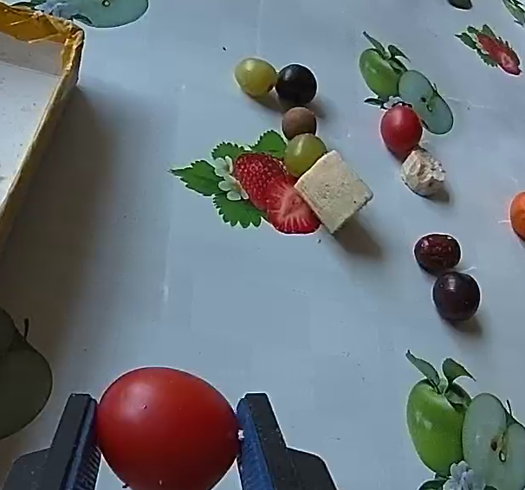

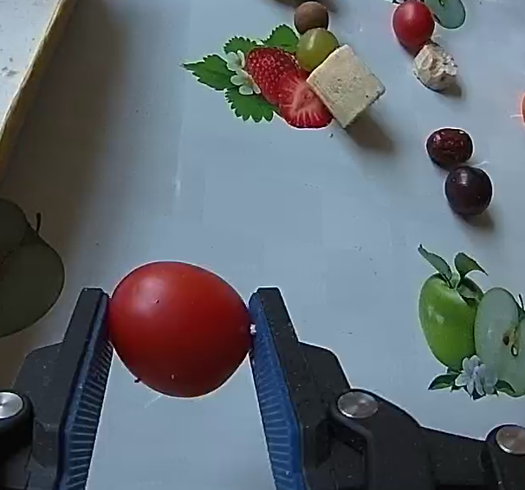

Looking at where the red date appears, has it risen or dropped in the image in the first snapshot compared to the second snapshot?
dropped
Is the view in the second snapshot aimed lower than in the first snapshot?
yes
